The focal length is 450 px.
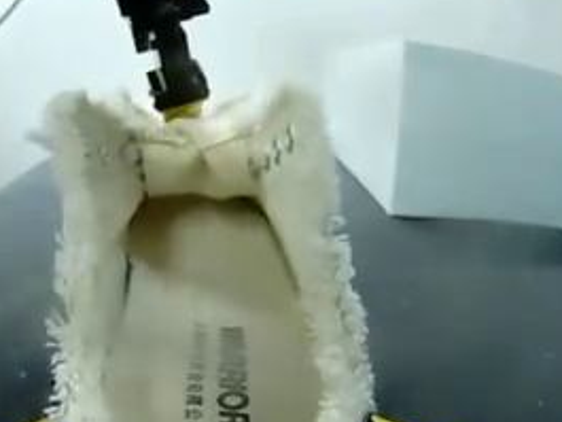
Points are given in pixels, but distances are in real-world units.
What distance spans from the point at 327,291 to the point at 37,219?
291mm

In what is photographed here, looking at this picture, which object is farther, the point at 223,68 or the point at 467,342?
the point at 223,68

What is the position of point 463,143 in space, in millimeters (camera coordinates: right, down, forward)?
(150, -58, 346)

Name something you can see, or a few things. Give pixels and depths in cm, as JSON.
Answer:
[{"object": "insole", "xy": [217, 372], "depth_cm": 12.6}]

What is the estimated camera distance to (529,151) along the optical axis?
34.9cm

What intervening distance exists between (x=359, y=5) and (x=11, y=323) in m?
1.58

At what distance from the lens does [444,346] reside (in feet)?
0.61

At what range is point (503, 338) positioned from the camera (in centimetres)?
19.3

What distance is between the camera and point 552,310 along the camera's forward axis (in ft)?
0.72

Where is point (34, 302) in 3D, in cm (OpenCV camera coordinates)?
(-12.2, 4.3, 19.6)

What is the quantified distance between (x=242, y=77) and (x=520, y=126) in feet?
4.22

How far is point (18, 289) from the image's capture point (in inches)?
8.12

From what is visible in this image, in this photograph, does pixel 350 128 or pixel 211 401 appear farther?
pixel 350 128

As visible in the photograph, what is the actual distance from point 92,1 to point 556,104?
4.849ft

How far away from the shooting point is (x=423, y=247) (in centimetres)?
29.9

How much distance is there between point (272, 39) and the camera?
149.0 cm

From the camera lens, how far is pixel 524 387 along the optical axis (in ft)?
0.52

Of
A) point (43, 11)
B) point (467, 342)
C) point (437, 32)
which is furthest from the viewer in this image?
point (437, 32)
